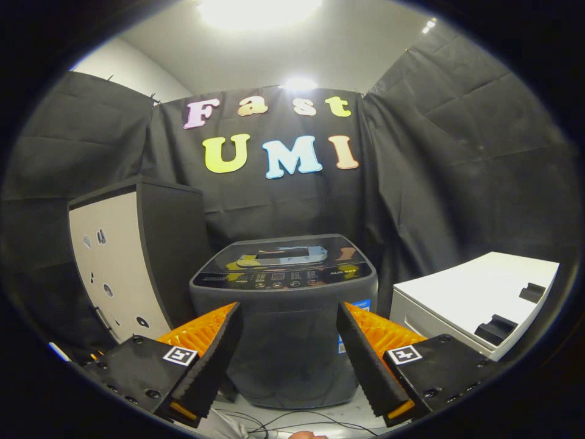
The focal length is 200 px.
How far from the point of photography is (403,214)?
0.976 m

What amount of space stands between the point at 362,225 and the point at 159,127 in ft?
5.568

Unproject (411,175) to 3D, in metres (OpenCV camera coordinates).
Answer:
(0.670, -0.290, 0.960)

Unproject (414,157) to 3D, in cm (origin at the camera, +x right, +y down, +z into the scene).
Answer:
(69.5, -41.6, 94.2)

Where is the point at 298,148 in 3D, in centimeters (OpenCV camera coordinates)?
(4.1, -52.9, 122.1)

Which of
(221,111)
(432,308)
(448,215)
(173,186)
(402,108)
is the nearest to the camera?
(432,308)

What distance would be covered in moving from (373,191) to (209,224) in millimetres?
1051

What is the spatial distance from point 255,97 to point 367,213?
1320mm

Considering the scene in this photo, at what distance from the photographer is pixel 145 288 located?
33.4 cm

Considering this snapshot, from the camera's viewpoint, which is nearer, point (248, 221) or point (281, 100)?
point (248, 221)

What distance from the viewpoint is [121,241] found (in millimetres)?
328

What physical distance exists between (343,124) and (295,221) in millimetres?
902

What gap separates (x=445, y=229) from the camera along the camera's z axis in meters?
0.769

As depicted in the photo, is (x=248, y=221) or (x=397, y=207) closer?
(x=397, y=207)

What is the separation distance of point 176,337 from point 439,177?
112.2 centimetres

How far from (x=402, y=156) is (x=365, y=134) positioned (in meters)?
0.397

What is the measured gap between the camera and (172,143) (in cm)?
114.2

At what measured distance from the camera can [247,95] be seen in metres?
1.284

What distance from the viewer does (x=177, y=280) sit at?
1.390 feet

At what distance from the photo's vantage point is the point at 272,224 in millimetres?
1151

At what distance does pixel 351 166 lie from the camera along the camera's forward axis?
123.8 centimetres

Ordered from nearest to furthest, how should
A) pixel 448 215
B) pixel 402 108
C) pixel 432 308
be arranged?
1. pixel 432 308
2. pixel 448 215
3. pixel 402 108

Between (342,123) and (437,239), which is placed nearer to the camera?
(437,239)
